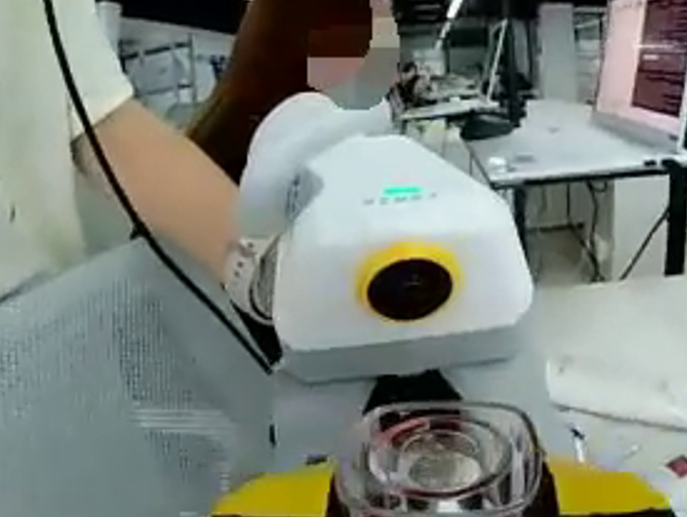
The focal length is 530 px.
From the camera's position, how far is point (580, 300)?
0.512 m

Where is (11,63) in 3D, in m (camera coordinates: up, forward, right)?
(0.103, 0.241, -0.193)

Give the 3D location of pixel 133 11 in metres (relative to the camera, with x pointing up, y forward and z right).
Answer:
(2.499, 4.800, -2.301)

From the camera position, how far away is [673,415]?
300 mm

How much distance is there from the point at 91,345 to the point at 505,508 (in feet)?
0.847

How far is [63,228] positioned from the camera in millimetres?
295

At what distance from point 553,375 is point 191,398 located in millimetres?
249

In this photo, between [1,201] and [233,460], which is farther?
[233,460]

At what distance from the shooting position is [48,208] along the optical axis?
28.1 centimetres

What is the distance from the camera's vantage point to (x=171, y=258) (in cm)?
31.9

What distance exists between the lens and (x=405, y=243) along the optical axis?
12.6 centimetres

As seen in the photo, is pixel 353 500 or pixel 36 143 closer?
pixel 353 500

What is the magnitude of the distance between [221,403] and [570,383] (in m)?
0.241

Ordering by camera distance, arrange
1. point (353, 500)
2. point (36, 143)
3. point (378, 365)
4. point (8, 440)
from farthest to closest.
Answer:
point (36, 143) → point (8, 440) → point (378, 365) → point (353, 500)

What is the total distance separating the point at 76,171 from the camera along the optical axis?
0.316 m

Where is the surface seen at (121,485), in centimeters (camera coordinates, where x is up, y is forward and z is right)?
(-12.3, 25.3, -12.6)

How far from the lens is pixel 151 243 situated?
1.015ft

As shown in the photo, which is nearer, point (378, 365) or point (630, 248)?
point (378, 365)

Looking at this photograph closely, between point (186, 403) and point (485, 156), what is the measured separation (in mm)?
525

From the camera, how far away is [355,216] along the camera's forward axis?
0.416ft

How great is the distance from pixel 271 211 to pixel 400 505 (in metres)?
0.095

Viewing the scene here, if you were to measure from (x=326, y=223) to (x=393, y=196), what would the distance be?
1.8cm

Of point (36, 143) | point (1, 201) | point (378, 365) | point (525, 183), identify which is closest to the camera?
point (378, 365)
